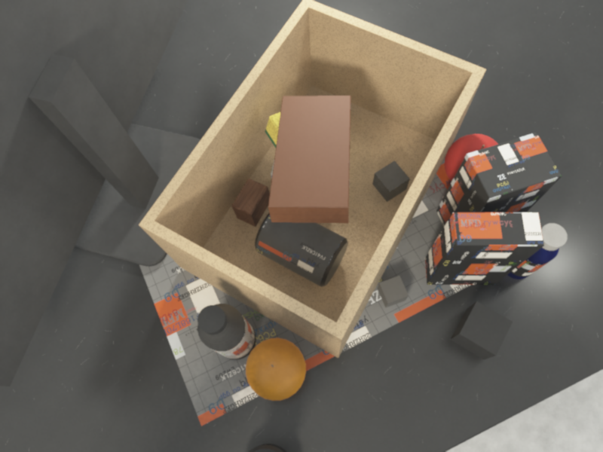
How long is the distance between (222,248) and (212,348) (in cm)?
19.0

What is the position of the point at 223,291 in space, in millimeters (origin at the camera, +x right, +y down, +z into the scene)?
(-111, 94, 689)

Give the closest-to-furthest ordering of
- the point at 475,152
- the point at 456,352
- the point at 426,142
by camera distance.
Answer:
1. the point at 475,152
2. the point at 456,352
3. the point at 426,142

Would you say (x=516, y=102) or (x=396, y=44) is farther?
(x=516, y=102)

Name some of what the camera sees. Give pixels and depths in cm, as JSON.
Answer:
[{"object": "block", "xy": [392, 291], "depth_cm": 64.8}, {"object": "box", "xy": [501, 178], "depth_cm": 54.7}, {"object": "bottle", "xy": [226, 331], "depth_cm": 53.8}]

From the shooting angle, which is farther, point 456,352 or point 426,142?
point 426,142

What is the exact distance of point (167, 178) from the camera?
0.750 metres

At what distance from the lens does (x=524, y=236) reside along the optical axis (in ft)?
1.710

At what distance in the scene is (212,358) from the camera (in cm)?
65.7

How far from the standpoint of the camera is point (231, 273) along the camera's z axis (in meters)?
0.522

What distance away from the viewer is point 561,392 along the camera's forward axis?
140.1cm

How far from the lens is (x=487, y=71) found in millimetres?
805

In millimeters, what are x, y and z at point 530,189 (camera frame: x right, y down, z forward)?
(262, -42, 554)

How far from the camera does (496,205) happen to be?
570 mm

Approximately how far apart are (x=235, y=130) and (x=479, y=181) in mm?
307

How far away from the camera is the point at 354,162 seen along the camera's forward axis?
0.752m

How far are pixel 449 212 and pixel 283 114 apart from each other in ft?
0.868

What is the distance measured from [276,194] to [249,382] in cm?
23.6
